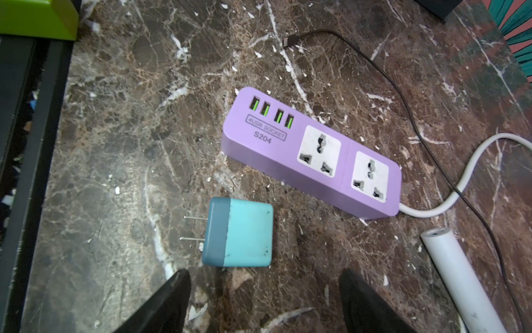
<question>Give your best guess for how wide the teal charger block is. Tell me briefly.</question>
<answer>Around 4.5 centimeters across.</answer>
